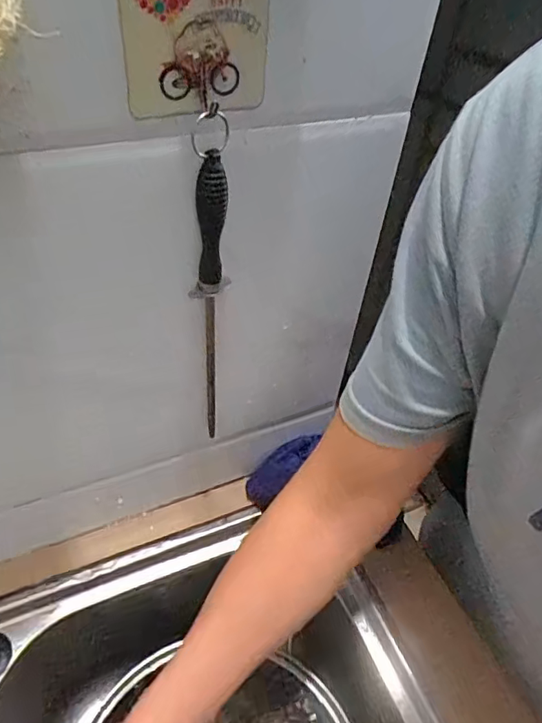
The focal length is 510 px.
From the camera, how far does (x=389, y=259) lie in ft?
1.348

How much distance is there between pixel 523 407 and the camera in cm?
24.3

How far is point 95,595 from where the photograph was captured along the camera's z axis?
48.8cm

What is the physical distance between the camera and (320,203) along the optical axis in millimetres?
347

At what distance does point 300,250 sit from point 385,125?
0.334 feet

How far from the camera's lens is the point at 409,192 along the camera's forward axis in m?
0.371

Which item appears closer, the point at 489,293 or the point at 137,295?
the point at 489,293

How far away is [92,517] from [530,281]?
17.14 inches

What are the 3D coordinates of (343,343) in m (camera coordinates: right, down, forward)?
(0.066, -0.017, 0.464)

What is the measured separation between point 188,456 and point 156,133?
0.309 metres

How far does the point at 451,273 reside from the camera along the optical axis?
0.246 m

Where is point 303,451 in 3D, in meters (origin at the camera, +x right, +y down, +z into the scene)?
(0.035, 0.095, 0.551)

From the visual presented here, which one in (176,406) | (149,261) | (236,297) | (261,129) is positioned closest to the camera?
(261,129)

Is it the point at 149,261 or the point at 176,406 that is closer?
the point at 149,261

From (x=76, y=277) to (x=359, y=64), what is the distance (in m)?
0.212

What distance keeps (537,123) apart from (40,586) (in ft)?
1.699

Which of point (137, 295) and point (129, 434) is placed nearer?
point (137, 295)

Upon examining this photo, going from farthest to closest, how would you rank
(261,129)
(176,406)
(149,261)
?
(176,406)
(149,261)
(261,129)

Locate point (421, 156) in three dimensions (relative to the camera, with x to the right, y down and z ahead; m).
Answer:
(0.106, -0.144, 0.352)

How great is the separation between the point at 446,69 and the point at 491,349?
0.628ft

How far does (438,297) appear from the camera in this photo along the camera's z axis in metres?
0.259

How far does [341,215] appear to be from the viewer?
36.2 centimetres

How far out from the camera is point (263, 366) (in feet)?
1.456
